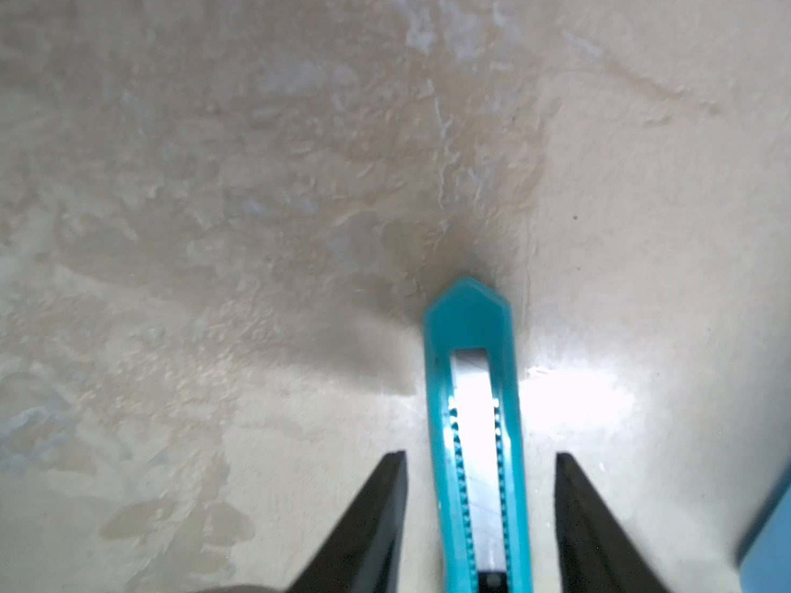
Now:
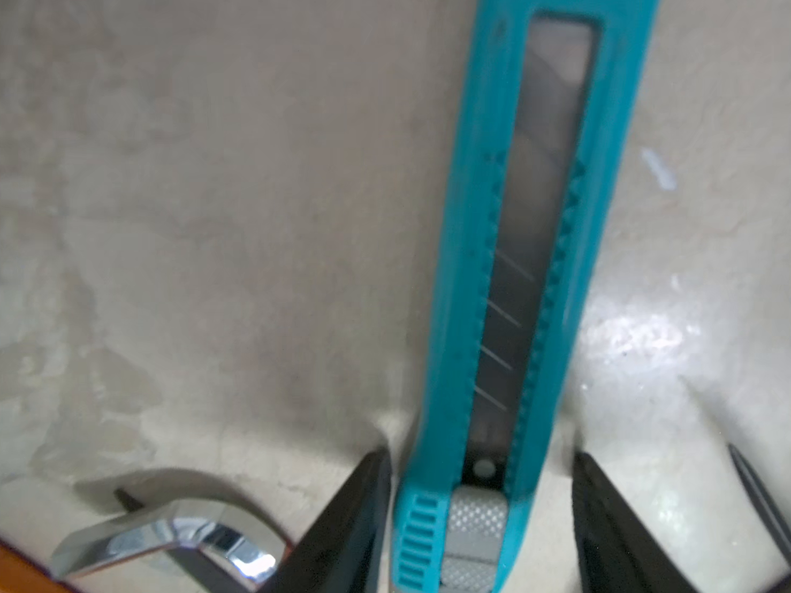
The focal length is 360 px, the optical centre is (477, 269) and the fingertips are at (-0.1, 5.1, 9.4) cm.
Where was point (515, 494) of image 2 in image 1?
out of view
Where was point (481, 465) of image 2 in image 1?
[491, 579]
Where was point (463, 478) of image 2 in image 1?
[479, 591]
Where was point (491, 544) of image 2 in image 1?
out of view
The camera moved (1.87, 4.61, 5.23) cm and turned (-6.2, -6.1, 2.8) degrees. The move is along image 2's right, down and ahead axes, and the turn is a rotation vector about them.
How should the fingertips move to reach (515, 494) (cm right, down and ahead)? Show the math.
Match in image 1: out of view, so can't triangulate
Estimated depth: about 8.5 cm
Right of the camera: about 0.9 cm
Down from the camera: about 5.0 cm
From the fingertips = (right, down, depth) - fingertips = (0.9, 5.0, 8.5) - (-0.1, 5.1, 9.4) = (1.0, -0.1, -0.9) cm
If I closed now, would that point be between the fingertips? yes
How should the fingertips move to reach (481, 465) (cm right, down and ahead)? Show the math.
Match in image 1: (491, 579)
Lens distortion: small, but non-square pixels can throw off triangulation
Estimated depth: about 8.9 cm
Right of the camera: about 0.1 cm
Down from the camera: about 4.6 cm
From the fingertips = (right, down, depth) - fingertips = (0.1, 4.6, 8.9) - (-0.1, 5.1, 9.4) = (0.2, -0.5, -0.5) cm
If I closed now, would that point be between the fingertips? yes
